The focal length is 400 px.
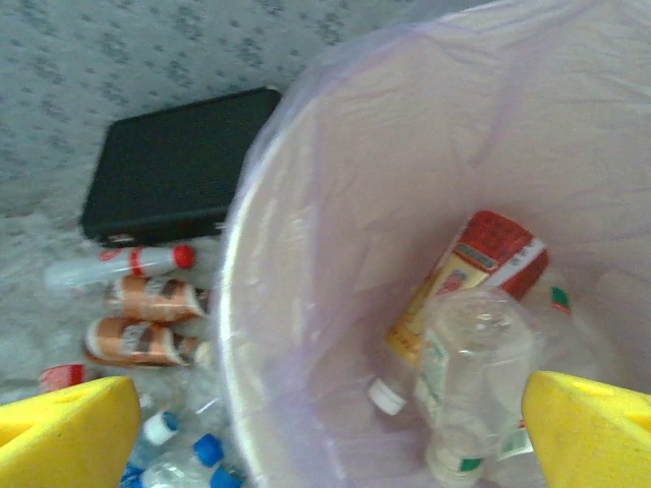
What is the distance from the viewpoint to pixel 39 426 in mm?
68

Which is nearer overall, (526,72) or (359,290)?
(526,72)

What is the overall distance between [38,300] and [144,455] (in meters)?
0.348

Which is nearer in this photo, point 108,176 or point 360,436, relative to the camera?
point 360,436

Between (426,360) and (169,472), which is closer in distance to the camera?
(426,360)

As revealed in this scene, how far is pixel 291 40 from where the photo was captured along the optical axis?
0.534 metres

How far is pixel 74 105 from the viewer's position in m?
0.623

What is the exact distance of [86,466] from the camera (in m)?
0.076

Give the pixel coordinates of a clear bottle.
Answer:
(473, 376)

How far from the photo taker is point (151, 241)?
567 mm

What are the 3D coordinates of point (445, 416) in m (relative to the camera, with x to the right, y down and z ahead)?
(0.077, 0.113, 0.258)

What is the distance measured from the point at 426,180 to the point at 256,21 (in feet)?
1.187

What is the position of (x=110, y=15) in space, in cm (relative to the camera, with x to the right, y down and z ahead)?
(-27.3, -28.8, 49.5)

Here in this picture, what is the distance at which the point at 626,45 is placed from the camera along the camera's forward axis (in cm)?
18.8

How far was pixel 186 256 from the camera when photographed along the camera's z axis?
0.535 metres

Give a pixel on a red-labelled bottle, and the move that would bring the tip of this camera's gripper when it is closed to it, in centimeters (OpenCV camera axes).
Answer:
(483,259), offset (12.1, -2.4, 21.4)

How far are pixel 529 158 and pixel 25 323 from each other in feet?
2.312

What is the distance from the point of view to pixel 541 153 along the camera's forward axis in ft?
0.873

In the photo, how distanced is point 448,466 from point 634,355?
187 mm
